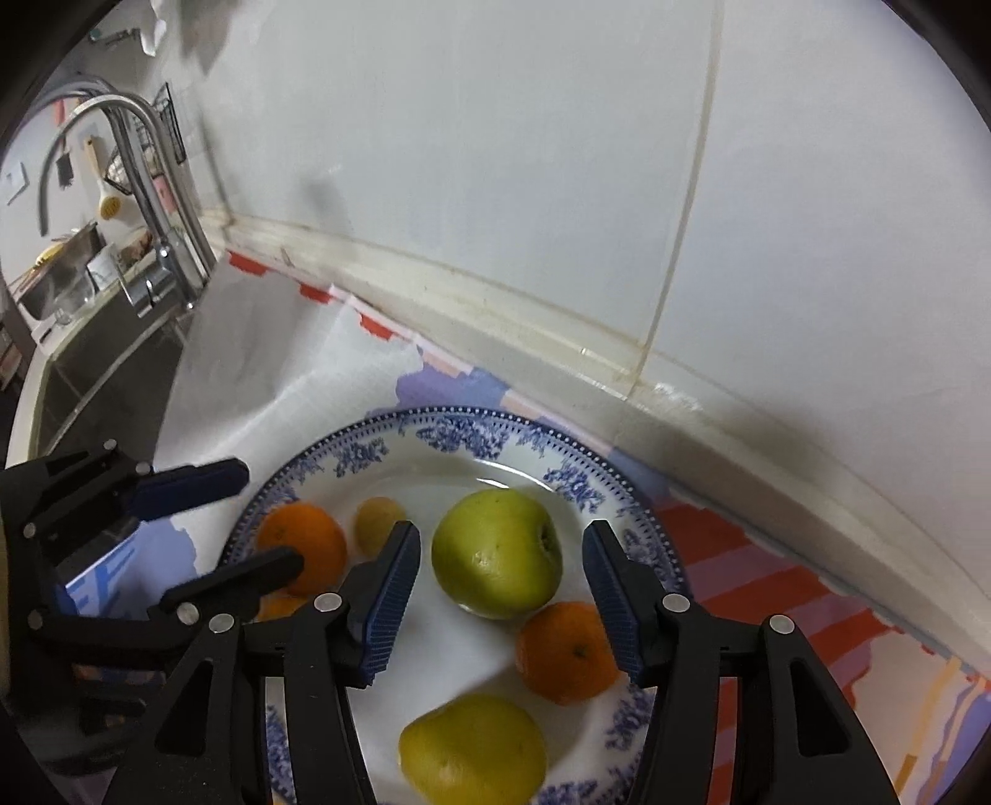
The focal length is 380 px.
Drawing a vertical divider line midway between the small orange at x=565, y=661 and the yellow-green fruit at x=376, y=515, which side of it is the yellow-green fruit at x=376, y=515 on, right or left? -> left
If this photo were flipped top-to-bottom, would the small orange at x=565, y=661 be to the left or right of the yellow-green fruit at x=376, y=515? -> right
